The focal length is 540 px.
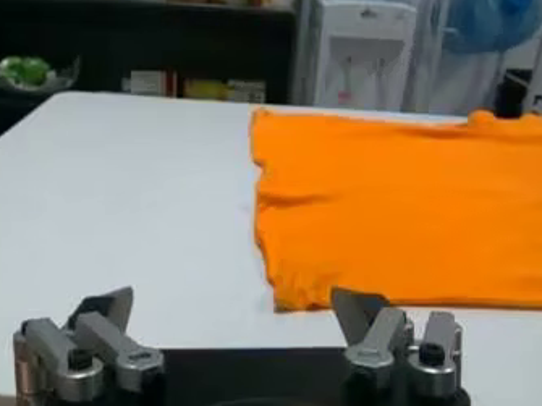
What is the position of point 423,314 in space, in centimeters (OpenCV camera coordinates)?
(9.8, 7.2, 36.6)

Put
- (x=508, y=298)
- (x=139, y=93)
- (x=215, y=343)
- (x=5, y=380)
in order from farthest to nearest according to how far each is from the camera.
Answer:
(x=139, y=93)
(x=508, y=298)
(x=215, y=343)
(x=5, y=380)

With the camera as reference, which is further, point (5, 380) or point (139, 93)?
point (139, 93)

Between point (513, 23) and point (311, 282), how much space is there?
153.4 centimetres

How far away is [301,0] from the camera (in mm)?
1833

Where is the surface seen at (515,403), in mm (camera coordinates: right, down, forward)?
(128, 105, 303)

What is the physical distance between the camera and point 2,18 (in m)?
1.937

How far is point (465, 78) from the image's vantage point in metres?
2.121

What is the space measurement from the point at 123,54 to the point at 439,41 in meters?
1.148

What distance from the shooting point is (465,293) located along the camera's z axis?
388 mm

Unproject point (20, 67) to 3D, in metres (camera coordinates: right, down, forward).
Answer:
(-0.898, -0.485, 1.796)

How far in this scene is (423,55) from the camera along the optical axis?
1.986 metres

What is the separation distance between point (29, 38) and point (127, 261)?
1.927m

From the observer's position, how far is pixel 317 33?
173.5 cm

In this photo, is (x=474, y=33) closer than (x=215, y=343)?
No

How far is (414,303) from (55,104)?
1.884 ft

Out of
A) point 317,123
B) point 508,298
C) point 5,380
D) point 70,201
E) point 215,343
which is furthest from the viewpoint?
point 317,123

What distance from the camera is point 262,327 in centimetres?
33.7

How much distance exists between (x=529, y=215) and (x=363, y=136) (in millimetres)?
231

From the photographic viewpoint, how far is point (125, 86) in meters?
1.955

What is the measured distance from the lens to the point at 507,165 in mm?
639

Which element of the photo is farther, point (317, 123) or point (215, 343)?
point (317, 123)

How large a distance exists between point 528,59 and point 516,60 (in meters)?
0.045
